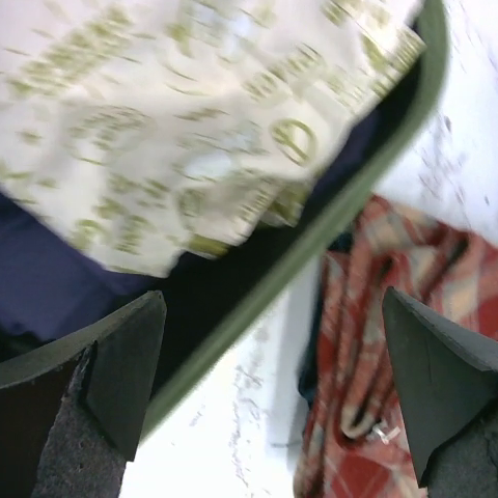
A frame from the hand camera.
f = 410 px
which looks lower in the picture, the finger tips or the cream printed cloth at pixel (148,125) the finger tips
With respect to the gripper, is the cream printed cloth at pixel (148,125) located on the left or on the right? left
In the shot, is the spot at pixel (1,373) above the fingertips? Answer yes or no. no
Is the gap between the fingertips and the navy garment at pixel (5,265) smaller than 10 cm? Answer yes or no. no
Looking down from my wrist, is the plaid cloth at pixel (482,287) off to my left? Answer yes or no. no
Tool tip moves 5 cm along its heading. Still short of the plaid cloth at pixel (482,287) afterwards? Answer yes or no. yes
